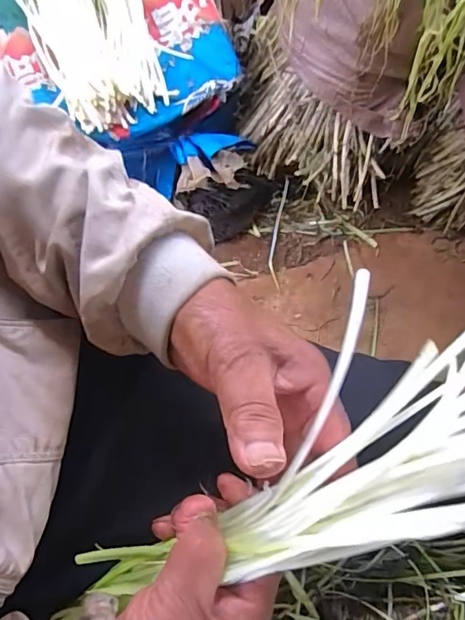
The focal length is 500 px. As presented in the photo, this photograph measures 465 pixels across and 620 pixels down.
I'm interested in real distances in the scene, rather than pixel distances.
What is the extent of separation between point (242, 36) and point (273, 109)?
0.156 m

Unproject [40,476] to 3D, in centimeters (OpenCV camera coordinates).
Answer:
(-12.0, 10.5, 30.1)

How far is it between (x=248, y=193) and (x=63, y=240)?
59.8 cm

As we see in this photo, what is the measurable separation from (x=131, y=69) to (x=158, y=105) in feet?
0.200

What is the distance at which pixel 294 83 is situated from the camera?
0.780m

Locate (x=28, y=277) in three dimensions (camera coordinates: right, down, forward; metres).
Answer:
(-0.128, -0.018, 0.316)

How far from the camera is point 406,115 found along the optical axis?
2.413ft

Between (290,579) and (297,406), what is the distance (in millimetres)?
425

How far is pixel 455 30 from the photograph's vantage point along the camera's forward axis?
0.591 m

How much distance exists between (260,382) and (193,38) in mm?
692

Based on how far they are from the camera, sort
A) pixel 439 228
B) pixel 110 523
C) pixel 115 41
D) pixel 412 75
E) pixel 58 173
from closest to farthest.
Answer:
pixel 58 173, pixel 110 523, pixel 412 75, pixel 115 41, pixel 439 228

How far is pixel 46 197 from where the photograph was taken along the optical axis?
29.7cm

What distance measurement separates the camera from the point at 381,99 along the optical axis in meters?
0.743

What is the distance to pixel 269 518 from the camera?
0.877 ft

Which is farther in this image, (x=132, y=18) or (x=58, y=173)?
(x=132, y=18)

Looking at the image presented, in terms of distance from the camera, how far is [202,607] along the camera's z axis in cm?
24.7

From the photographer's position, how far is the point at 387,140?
762 mm

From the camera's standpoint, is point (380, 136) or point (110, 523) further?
point (380, 136)

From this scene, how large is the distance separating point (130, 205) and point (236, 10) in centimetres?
74.1

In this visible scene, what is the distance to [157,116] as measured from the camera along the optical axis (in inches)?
29.25

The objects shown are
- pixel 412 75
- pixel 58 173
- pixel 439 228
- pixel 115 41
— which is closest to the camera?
pixel 58 173

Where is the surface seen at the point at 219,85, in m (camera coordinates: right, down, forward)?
(-0.018, -0.315, 0.754)
